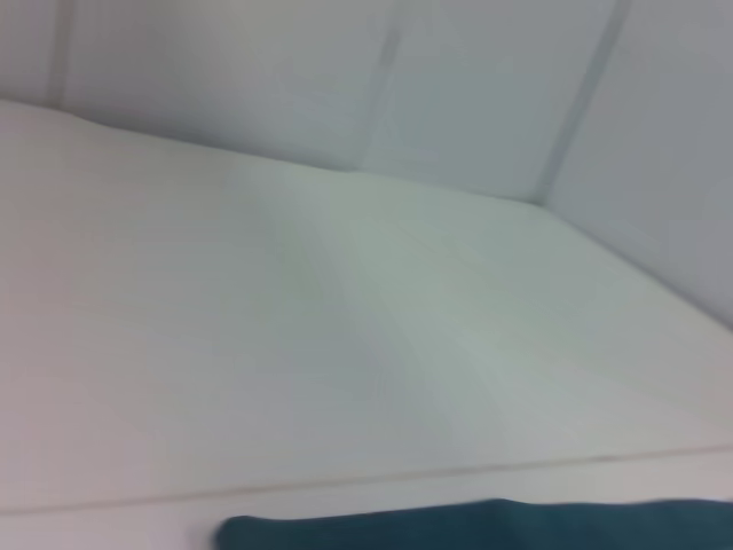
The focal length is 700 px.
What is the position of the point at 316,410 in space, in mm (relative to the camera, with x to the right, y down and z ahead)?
(-27, 83, 441)

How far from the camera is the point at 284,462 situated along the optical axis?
1.278ft

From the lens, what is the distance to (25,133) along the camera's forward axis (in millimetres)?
699

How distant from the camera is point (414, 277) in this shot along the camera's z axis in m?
0.69

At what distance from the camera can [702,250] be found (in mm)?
981

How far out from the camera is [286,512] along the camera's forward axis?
0.36m

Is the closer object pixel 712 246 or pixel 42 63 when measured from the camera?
pixel 42 63

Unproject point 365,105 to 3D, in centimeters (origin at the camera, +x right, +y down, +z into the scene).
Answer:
(0.9, -23.6, 94.4)

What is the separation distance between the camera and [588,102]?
3.647 feet

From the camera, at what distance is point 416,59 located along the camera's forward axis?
3.089 feet

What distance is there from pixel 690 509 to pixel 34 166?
1.963ft

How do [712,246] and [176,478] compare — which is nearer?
[176,478]

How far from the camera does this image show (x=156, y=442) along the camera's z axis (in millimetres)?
372

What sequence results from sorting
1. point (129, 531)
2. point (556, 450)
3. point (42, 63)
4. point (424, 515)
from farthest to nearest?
point (42, 63), point (556, 450), point (424, 515), point (129, 531)

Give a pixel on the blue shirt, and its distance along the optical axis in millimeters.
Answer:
(481, 526), 394 millimeters

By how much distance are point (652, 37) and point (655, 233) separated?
0.975 ft

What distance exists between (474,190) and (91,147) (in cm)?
58.6

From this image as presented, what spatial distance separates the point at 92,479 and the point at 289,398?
13.8 cm
